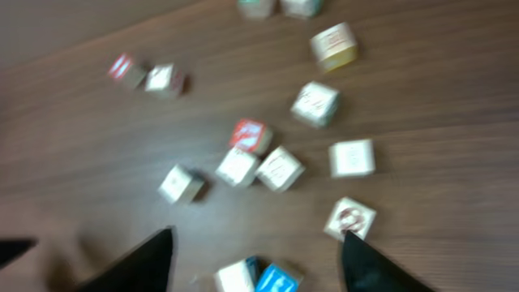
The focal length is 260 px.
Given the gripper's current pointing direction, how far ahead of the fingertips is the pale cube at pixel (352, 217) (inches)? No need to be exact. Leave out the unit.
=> 4
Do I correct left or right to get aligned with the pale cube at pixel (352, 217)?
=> right
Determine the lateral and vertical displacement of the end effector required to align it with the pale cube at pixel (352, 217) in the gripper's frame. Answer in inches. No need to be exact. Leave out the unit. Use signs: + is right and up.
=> 3, -3
